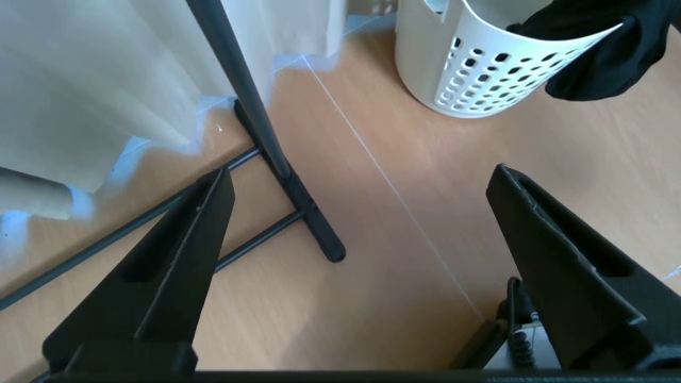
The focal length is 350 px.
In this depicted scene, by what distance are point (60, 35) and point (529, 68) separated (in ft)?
2.022

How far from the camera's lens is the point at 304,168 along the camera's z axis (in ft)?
2.460

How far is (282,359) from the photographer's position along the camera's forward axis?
0.662 meters

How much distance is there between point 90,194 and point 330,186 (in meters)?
0.506

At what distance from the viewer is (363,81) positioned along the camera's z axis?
0.801m

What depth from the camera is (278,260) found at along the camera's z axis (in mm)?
704

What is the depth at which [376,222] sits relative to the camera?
72.4 centimetres

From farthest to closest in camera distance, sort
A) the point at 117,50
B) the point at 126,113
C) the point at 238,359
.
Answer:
the point at 238,359 > the point at 126,113 > the point at 117,50

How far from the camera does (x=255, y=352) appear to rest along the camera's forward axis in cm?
66.4

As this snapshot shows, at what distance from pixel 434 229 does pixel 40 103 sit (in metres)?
0.696

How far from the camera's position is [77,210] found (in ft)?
2.381

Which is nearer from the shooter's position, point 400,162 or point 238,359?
point 238,359

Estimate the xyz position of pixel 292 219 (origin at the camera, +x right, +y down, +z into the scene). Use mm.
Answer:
(-90, 60, 705)

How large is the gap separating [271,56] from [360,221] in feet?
1.321

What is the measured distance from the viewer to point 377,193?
2.425 feet

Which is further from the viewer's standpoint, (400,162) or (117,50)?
(400,162)

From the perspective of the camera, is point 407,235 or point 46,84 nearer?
point 46,84

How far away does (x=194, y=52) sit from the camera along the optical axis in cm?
58.2

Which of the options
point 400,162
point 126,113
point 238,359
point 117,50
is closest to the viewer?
point 117,50

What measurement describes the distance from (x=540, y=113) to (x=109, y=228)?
969mm

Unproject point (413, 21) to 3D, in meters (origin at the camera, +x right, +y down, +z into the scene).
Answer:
(0.127, -0.280, 0.582)

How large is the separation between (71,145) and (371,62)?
24.27 inches

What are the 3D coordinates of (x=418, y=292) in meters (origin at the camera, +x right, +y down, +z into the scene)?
(0.162, 0.203, 0.693)
